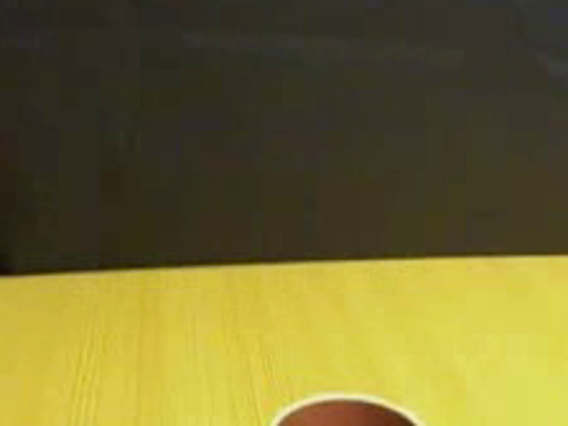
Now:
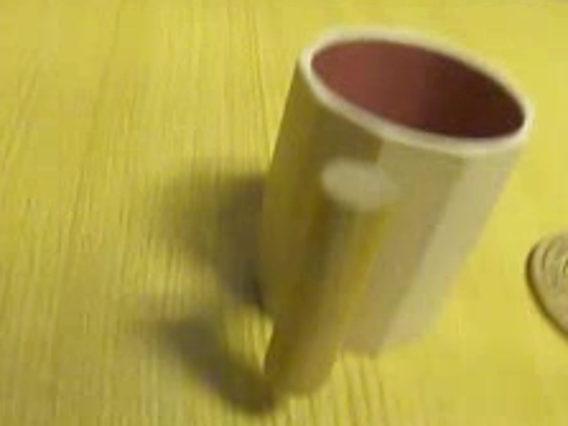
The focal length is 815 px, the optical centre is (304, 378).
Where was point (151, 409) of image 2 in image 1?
out of view
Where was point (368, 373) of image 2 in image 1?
out of view
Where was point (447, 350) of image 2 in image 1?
out of view
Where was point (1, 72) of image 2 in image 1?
out of view
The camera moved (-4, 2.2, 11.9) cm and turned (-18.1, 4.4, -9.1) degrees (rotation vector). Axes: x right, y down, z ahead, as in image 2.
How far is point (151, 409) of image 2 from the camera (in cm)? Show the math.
In image 1: out of view, so can't triangulate
Estimated depth ≈ 25.5 cm
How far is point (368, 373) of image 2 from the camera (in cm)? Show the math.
In image 1: out of view, so can't triangulate
Estimated depth ≈ 28.3 cm
